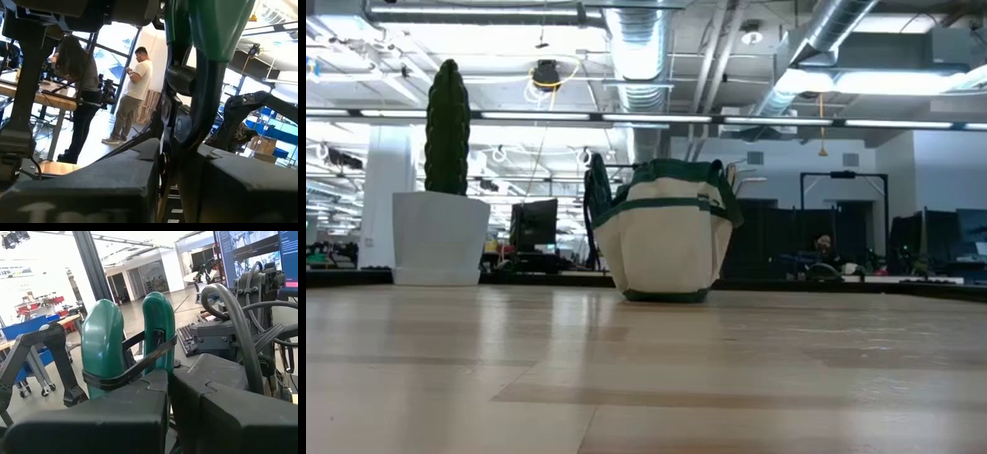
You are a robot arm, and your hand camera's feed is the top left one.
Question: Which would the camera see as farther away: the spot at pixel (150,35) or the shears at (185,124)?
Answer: The spot at pixel (150,35)

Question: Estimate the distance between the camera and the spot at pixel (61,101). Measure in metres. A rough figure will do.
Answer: Approximately 1.7m

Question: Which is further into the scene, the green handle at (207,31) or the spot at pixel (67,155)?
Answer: The spot at pixel (67,155)

